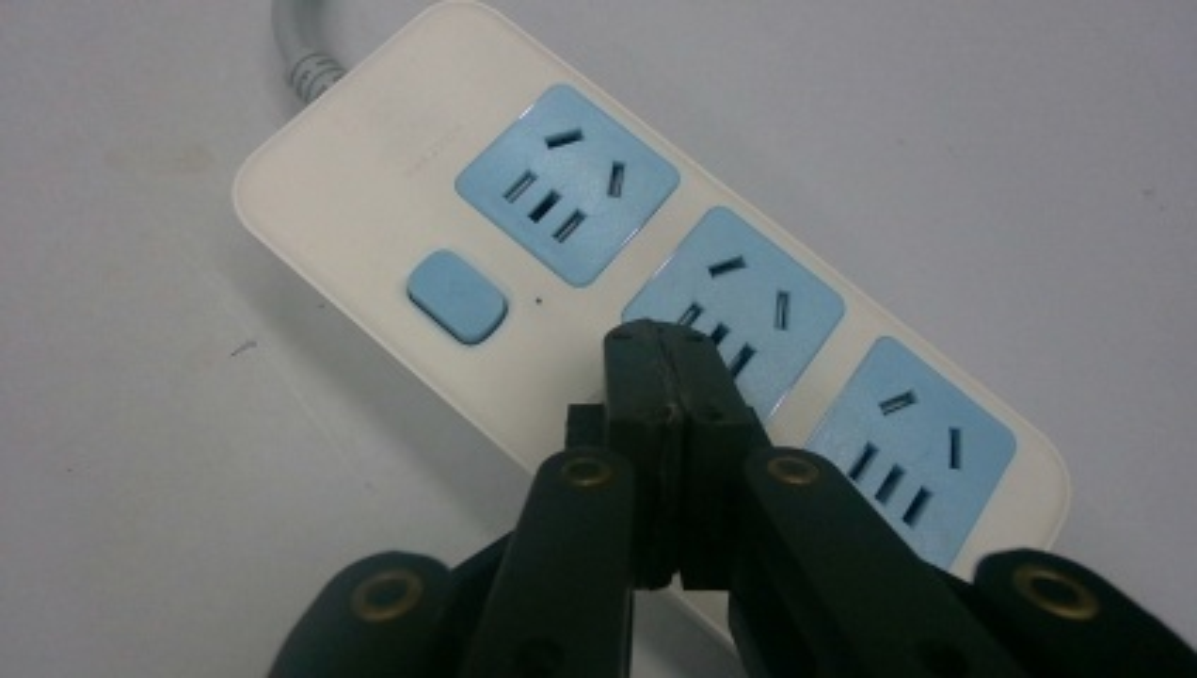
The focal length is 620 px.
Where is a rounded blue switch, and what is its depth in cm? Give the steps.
Location: (458, 295)
Endpoints: (419, 263), (496, 330)
Span in the image = √((496 − 419)² + (330 − 263)²) = 102 px
Real span ≈ 1.9 cm
Depth = focal length × real span ÷ span in the image = 620 × 1.9 ÷ 102 = 11.5 cm
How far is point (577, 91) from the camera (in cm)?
13.0
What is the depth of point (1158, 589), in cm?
14.7
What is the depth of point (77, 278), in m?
0.137
